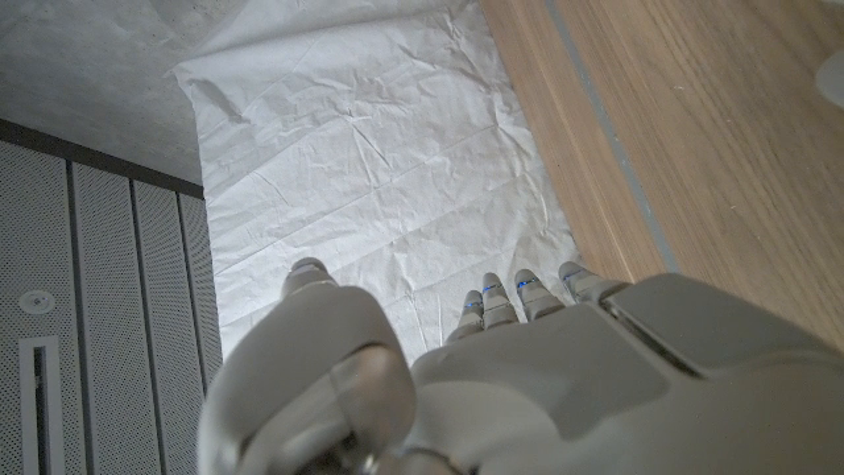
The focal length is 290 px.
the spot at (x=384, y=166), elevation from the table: 310 mm
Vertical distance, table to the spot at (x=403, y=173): 271 mm
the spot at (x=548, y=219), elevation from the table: 28 mm
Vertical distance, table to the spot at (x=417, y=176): 246 mm
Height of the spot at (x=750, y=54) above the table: 0 mm
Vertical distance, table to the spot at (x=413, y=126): 220 mm
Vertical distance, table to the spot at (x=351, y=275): 450 mm
